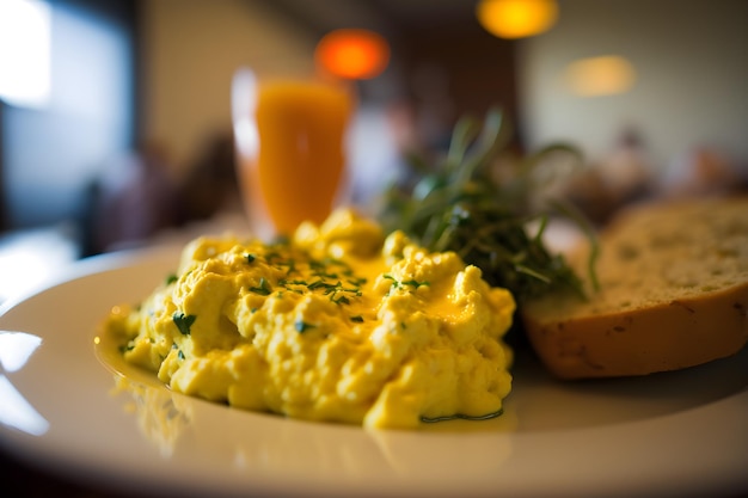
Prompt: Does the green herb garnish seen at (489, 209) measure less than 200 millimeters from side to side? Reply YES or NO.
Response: YES

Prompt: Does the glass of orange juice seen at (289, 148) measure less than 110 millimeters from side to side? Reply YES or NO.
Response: YES

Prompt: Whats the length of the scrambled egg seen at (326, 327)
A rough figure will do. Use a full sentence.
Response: In the real world, the longest dimension of the scrambled egg seen at (326, 327) is about 121 millimeters.

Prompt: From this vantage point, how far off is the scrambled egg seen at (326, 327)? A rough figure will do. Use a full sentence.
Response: From where the picture was taken, the scrambled egg seen at (326, 327) is about 200 millimeters away.

